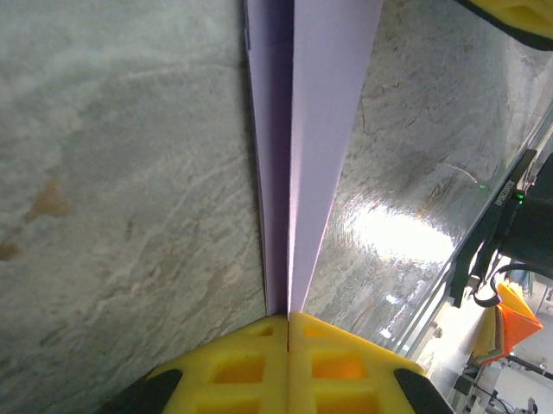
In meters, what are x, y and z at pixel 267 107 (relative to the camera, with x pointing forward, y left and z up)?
(0.063, 0.002, 0.019)

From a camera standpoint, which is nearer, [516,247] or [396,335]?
[396,335]

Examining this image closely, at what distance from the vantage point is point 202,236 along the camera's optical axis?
2.46 inches

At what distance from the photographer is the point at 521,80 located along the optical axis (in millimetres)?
230

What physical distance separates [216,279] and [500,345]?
0.748m

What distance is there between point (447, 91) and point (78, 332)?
0.141 meters

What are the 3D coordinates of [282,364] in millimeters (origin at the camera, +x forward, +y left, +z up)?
(65, 0, -30)

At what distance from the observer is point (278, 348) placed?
7.1 centimetres

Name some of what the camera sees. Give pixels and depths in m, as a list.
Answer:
- paper (320, 129): 0.078 m

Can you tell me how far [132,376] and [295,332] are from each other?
3.5 cm

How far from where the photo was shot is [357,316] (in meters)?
0.138

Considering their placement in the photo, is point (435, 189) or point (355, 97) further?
point (435, 189)

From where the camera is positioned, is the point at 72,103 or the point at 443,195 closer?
the point at 72,103

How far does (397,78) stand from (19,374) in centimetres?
10.7

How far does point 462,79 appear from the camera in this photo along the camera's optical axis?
5.54 inches

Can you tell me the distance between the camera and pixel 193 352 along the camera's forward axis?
7.0 centimetres

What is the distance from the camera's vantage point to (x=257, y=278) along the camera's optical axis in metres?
0.079

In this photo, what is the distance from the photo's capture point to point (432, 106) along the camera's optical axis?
4.92 inches
